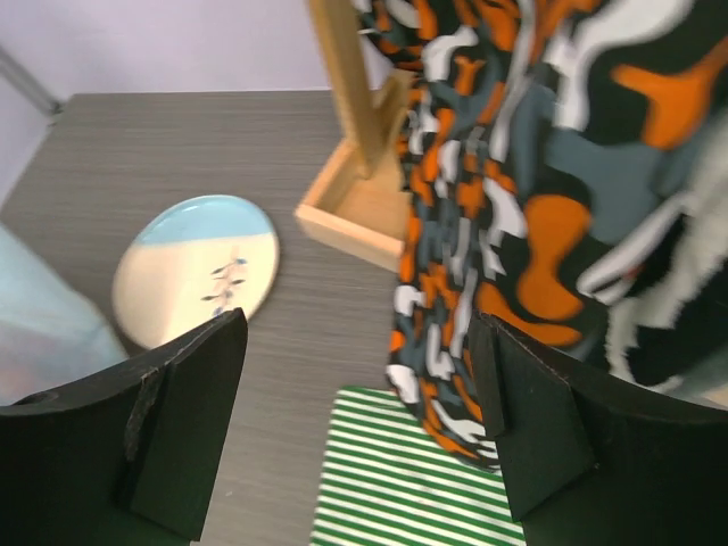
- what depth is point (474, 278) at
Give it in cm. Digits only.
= 23.0
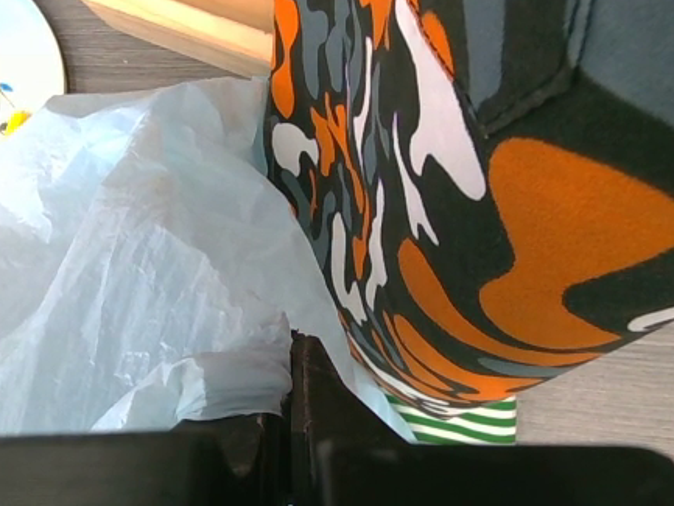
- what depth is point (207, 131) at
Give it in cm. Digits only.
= 24.4
